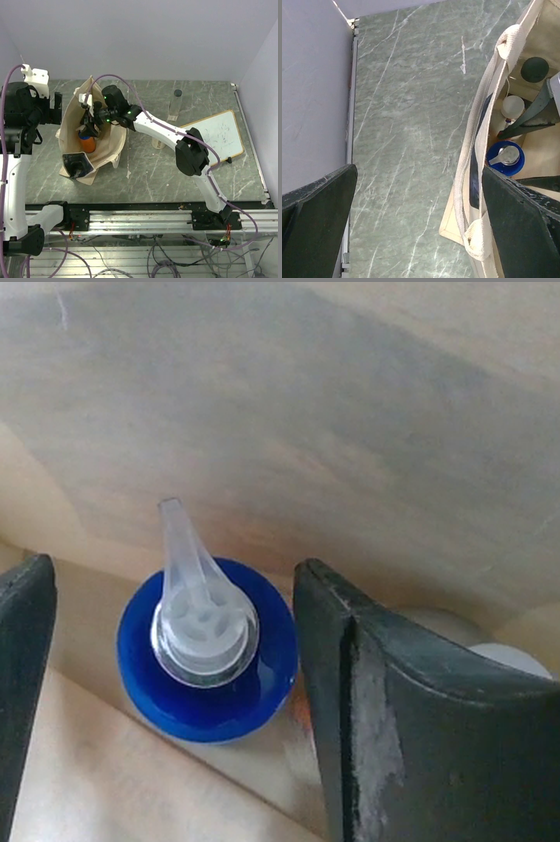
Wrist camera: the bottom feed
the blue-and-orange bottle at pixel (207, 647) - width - 51 millimeters
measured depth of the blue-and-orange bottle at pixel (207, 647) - 141 millimeters
